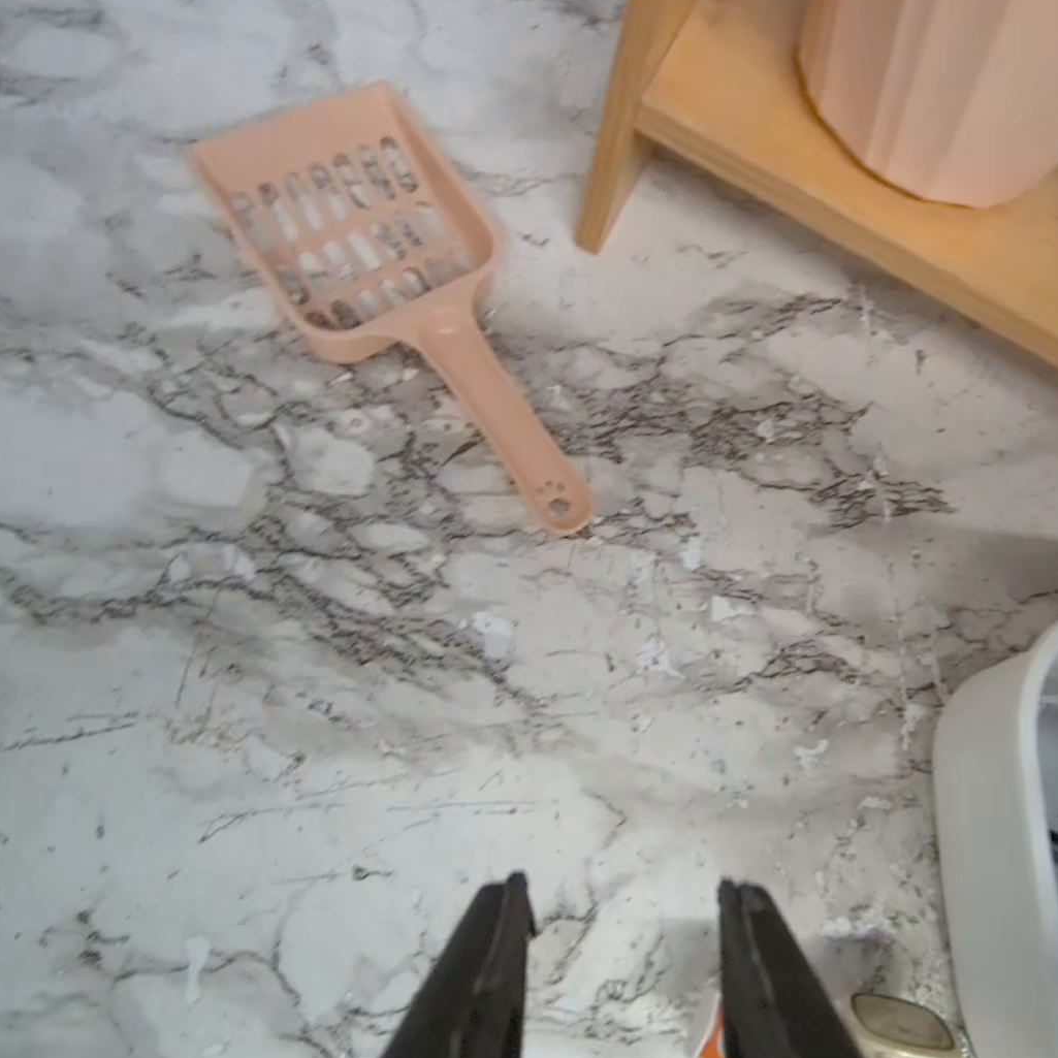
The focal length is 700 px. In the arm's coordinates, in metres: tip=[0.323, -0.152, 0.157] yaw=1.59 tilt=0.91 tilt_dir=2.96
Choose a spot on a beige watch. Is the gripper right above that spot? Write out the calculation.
Beige watch: pixel (908, 1046)
Spot straight below the gripper: (509, 877)
Gap right in the image ~ 0.113 m
Gap up in the image ~ -0.041 m
Image right, in the arm's axes = (cos(yaw), sin(yaw)) = (cos(1.59), sin(1.59)) = (-0.019, 1.000)
Image up, in the arm's axes = (-sin(yaw), cos(yaw)) = (-1.000, -0.019)
Move = gap right * image right + gap up * image up = 0.113 * (-0.019, 1.000) + (-0.041) * (-1.000, -0.019) = (0.039, 0.114) m
New position = tip + move = (0.323, -0.152) + (0.039, 0.114) = (0.362, -0.038) m
Length of the move = sqrt(0.039**2 + 0.114**2) = 0.120 m
Lined up (within 0.02 m)? 0.120 >= 0.02, so no
